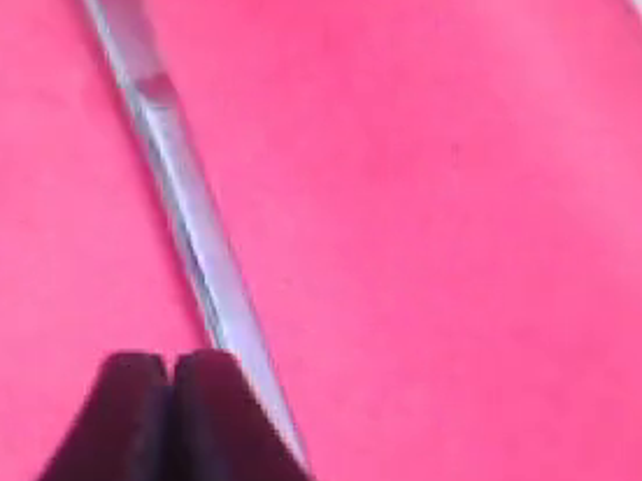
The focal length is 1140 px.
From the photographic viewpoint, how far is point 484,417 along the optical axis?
225 mm

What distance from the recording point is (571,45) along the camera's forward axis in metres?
0.21

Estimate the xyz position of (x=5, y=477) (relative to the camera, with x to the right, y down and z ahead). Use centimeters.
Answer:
(-5.9, 4.4, 21.4)

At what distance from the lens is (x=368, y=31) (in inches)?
8.10

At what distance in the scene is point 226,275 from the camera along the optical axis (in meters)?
0.21

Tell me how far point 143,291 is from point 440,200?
0.06 m

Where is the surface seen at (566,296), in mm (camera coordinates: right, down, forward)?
(44, 10, 221)

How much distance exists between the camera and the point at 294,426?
22.0cm

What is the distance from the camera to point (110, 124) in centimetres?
20.4

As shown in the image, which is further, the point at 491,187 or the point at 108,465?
the point at 491,187

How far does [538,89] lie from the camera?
21.0cm

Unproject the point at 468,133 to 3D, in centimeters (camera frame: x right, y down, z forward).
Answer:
(2.6, -1.9, 21.2)

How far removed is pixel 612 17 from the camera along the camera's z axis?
209 mm

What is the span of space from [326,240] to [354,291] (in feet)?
0.04

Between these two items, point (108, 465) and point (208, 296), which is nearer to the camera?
point (108, 465)

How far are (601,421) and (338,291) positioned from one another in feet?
0.18

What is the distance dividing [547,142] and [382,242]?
34mm

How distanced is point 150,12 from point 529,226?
7.9cm

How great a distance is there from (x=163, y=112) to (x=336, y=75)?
32 mm

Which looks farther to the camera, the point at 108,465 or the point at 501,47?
the point at 501,47

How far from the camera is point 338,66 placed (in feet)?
0.68
